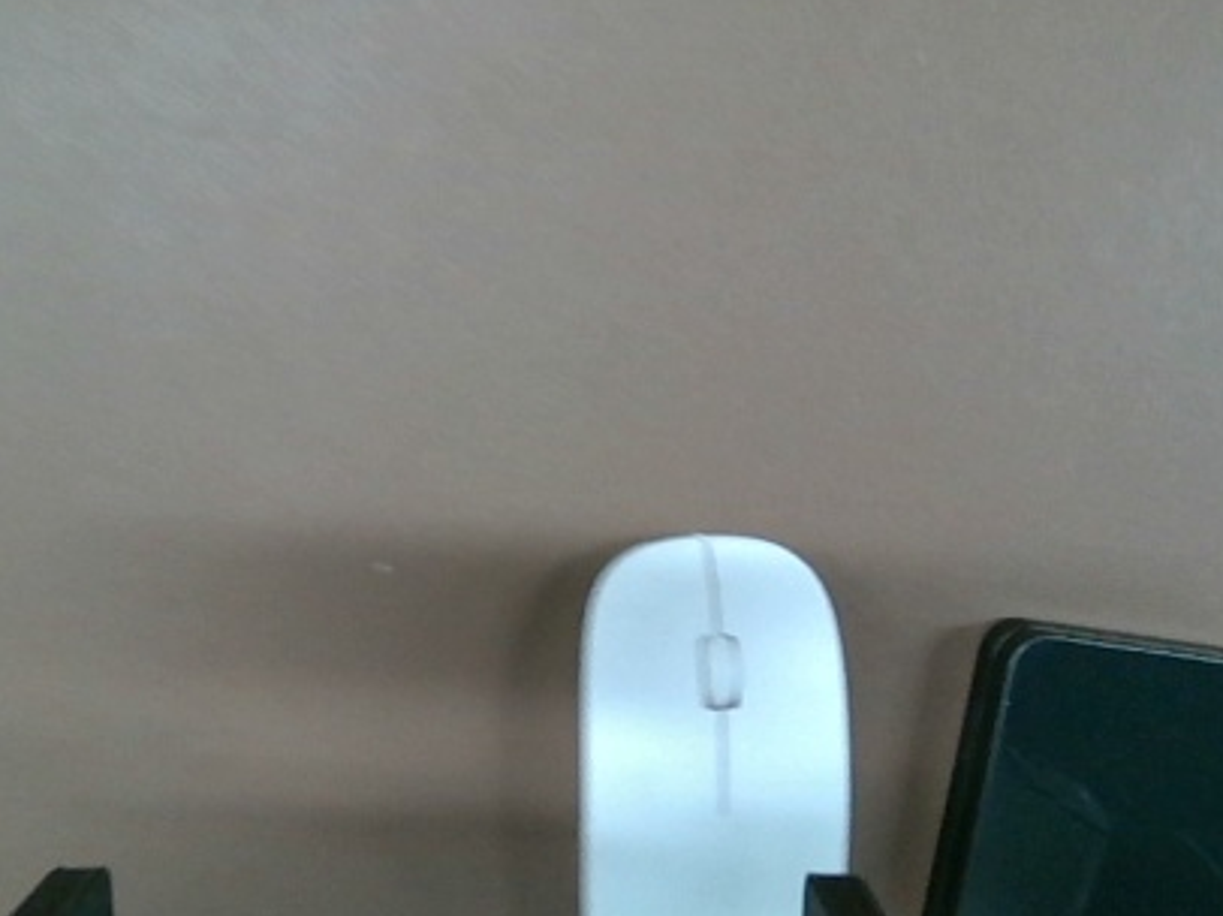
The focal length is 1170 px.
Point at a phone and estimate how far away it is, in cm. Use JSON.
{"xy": [1110, 809], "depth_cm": 27.6}
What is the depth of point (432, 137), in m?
0.247
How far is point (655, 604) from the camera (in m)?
0.251
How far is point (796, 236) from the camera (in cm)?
25.8
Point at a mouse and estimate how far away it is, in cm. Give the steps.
Pixel: (712, 766)
Edges: (579, 778), (850, 778)
Size in pixels = 850 − 579 = 271 px
Actual size ≈ 6.0 cm
Distance = focal length × actual size ÷ size in pixels = 1170 × 6.0 ÷ 271 = 25.9 cm
